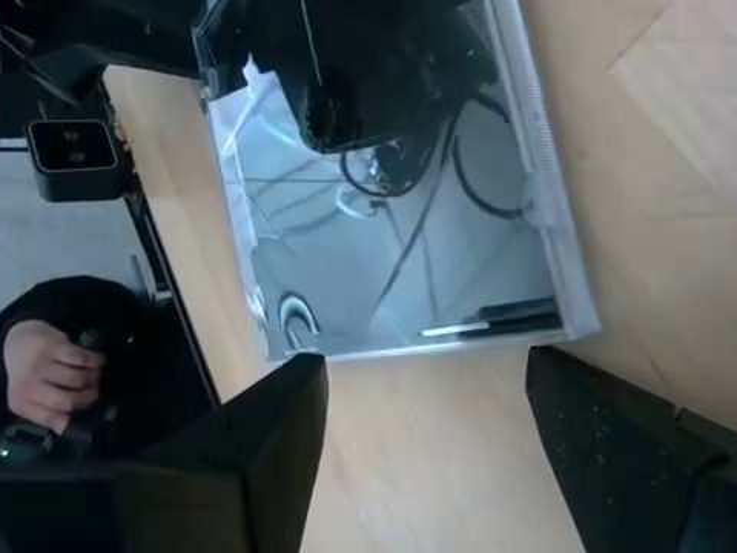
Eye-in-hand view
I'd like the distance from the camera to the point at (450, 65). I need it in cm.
~9.5 cm
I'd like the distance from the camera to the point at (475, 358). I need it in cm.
~10.9 cm
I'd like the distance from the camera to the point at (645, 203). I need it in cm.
~7.4 cm
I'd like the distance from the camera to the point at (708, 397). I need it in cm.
~7.3 cm
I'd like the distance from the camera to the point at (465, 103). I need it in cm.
~9.4 cm
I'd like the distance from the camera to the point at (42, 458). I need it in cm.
~33.6 cm
